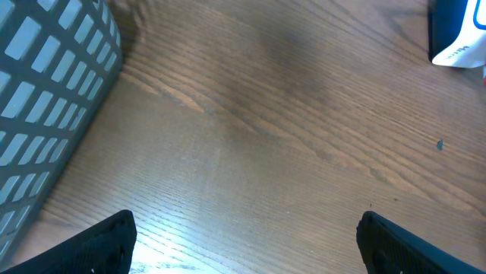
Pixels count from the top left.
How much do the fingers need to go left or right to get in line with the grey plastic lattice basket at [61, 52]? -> 14.5 cm left.
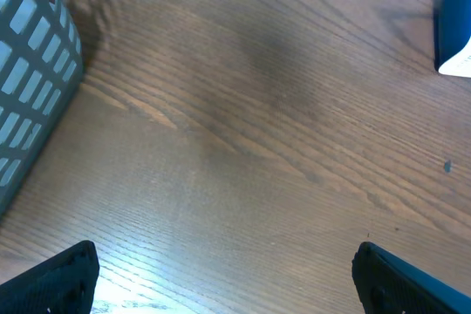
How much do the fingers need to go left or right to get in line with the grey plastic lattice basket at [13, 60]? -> 14.6 cm left.
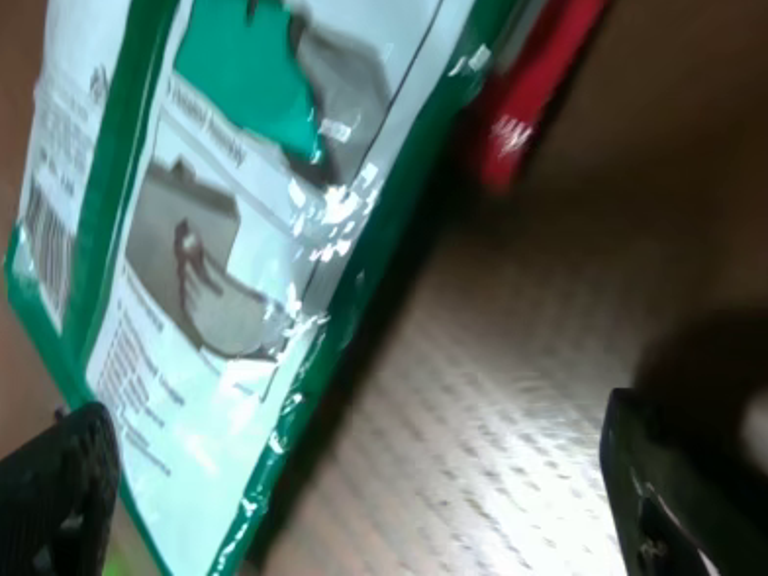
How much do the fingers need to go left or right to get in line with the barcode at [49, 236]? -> 8.7 cm left.
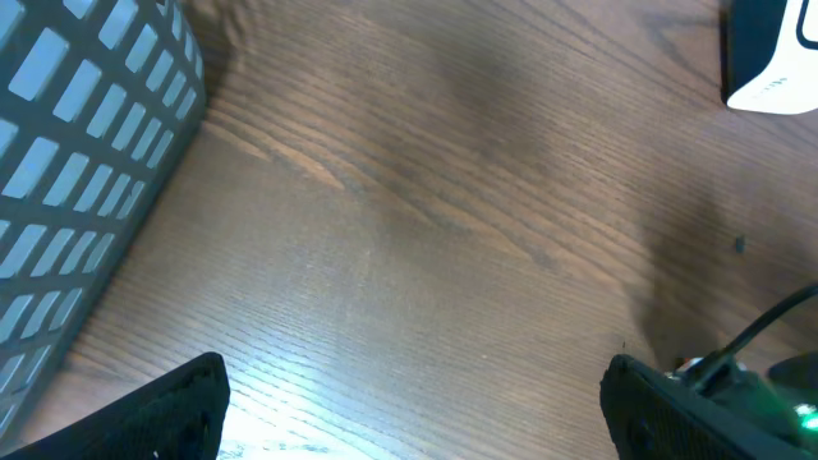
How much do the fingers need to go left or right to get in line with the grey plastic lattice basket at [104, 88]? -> 14.6 cm left.
